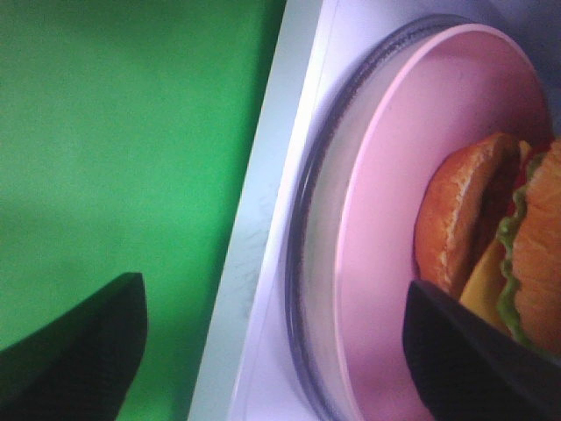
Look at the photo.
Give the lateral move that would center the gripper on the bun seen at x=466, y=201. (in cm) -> right by 8.8 centimeters
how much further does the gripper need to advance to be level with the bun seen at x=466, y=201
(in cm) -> 8.6 centimeters
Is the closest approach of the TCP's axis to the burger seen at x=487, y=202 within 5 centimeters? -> no
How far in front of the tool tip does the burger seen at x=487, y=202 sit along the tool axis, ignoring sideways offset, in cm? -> 9.3 centimeters
